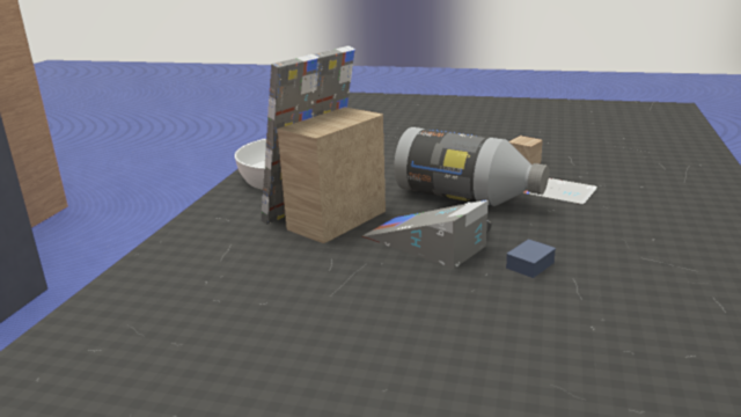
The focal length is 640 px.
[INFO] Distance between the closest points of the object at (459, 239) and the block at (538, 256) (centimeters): 3.5 centimeters
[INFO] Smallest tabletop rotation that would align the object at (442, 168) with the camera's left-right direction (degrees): 31°
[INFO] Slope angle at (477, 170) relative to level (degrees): 71°
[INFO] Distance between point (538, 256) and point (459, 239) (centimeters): 6.8 centimeters
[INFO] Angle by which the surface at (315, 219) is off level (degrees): 90°
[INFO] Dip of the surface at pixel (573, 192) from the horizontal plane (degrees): 0°
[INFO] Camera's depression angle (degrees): 24°
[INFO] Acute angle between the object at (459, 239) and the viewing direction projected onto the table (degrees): 49°
